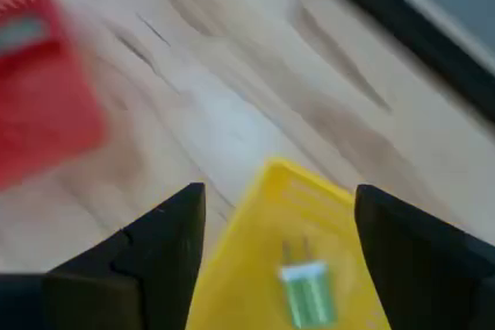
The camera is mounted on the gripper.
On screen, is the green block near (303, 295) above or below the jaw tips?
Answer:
below
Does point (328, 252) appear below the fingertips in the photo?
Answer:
yes
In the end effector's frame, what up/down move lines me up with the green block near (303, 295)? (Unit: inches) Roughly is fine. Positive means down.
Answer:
4
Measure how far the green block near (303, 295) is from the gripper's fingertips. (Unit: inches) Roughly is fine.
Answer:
5
